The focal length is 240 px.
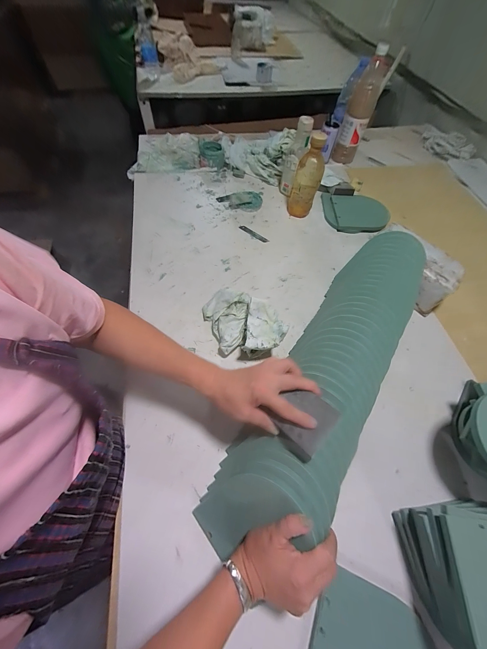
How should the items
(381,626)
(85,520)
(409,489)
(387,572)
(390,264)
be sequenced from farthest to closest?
(390,264) → (409,489) → (387,572) → (381,626) → (85,520)

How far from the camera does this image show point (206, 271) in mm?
635

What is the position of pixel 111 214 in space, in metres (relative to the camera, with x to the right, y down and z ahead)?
(-1.052, -0.873, 1.897)

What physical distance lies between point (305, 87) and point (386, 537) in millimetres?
1788

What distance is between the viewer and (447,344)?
58.3 centimetres

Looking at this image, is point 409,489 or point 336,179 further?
point 336,179

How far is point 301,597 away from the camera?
26.8 cm

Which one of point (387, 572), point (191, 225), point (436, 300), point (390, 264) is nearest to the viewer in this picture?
point (387, 572)

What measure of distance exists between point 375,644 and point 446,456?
0.308m

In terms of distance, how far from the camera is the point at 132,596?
1.108 ft

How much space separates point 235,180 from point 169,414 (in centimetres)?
78.2

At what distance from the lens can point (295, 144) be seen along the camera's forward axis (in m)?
0.728

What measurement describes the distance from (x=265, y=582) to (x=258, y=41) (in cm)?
251.1

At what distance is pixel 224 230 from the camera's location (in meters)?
0.720

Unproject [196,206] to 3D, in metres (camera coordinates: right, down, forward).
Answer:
(-0.151, -0.376, 0.763)

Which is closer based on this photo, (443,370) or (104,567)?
(104,567)

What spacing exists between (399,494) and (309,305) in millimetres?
406

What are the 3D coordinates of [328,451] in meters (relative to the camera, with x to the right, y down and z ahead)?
(0.122, 0.183, 0.344)

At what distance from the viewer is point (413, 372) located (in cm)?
53.8

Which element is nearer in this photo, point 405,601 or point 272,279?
point 405,601

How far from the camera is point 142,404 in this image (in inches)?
18.11

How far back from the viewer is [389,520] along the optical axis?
41.4 cm

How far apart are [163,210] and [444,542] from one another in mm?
923
